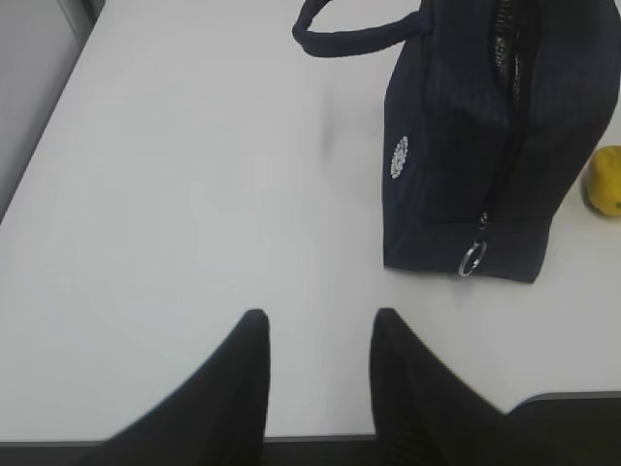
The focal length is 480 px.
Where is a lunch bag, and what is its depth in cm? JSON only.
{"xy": [456, 146], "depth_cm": 30.3}
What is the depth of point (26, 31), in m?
0.556
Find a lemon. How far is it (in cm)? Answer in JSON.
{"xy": [606, 179], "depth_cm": 42.0}
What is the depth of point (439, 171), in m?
0.319
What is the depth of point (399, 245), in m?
0.384
